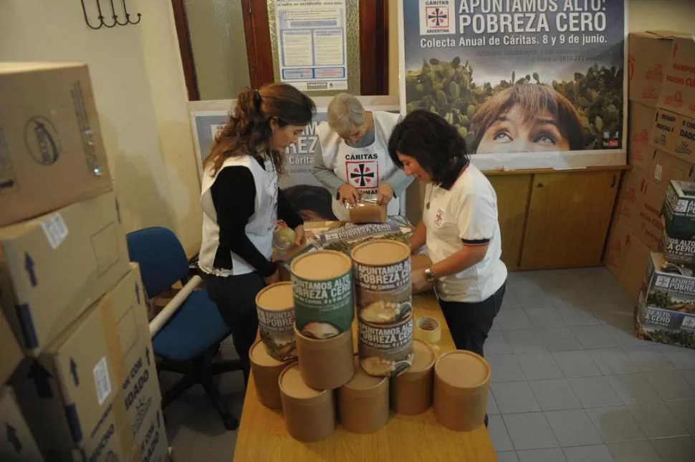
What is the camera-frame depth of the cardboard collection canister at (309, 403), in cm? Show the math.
Edge pixels: (296, 363), (308, 442)
Physical span parallel to the image plane ≈ 20.4 cm
Span in pixels = √((308 - 296)² + (442 - 363)²) = 80 px
Focal length ≈ 480 px
Depth = focal length × physical span / span in pixels = 480 × 20.4 / 80 = 122.4 cm
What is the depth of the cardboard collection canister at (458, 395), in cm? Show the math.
Edge pixels: (461, 350), (461, 431)
Physical span parallel to the image plane ≈ 21.0 cm
Span in pixels = 431 - 350 = 81 px
Depth = focal length × physical span / span in pixels = 480 × 21.0 / 81 = 124.4 cm
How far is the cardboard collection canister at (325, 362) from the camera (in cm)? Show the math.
Edge pixels: (295, 331), (352, 377)
Physical span parallel to the image plane ≈ 17.6 cm
Span in pixels = √((352 - 295)² + (377 - 331)²) = 73 px
Depth = focal length × physical span / span in pixels = 480 × 17.6 / 73 = 115.7 cm
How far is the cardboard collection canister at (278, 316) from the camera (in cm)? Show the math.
Edge pixels: (273, 284), (281, 361)
Physical span parallel to the image plane ≈ 20.7 cm
Span in pixels = √((281 - 273)² + (361 - 284)²) = 77 px
Depth = focal length × physical span / span in pixels = 480 × 20.7 / 77 = 129.0 cm
